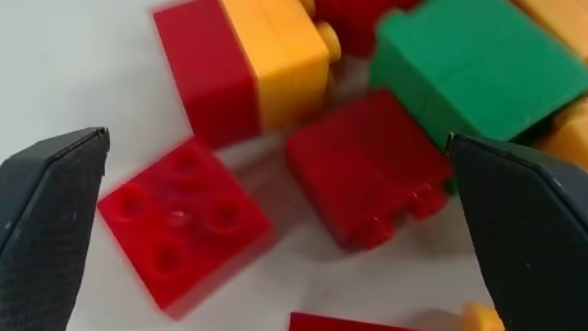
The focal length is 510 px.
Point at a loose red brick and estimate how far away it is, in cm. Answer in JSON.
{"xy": [187, 223], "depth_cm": 12.1}
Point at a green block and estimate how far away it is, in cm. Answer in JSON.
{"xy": [481, 64], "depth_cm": 11.9}
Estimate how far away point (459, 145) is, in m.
0.098
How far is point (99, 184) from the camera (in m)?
0.097
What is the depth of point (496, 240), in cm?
8.4
